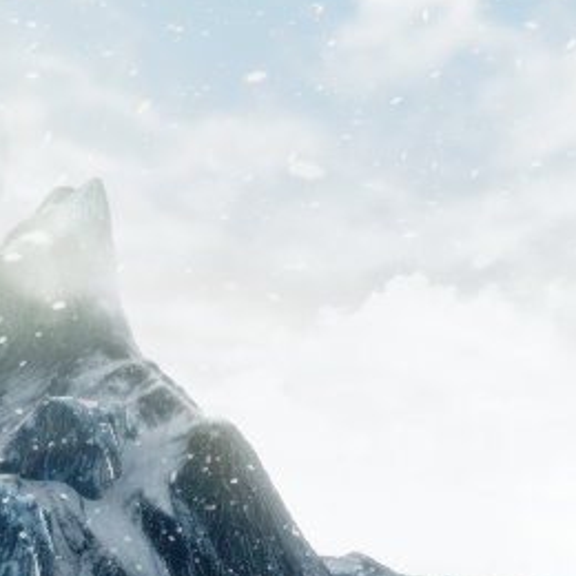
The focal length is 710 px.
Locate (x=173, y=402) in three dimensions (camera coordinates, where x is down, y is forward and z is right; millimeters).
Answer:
(7122, 42435, -7258)

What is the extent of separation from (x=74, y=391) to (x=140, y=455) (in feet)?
24.5

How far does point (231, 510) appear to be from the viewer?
3418 centimetres

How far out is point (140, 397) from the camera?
42086 mm

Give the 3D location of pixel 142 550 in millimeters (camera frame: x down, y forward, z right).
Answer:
(11361, 29567, -6406)

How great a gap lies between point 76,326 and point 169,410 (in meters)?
12.1

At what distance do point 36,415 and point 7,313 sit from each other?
19.0 m

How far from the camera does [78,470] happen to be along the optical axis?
3223 centimetres

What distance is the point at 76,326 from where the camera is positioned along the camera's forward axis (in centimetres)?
4936

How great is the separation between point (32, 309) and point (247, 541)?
2642 centimetres

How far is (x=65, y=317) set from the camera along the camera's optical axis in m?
50.4

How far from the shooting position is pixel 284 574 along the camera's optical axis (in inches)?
1323

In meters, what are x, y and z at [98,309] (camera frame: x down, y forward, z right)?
(1.77, 50.24, -14.20)

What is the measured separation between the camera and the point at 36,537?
25134 mm

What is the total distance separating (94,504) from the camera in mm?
31249

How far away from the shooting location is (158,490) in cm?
3334

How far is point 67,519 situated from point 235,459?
33.5 ft
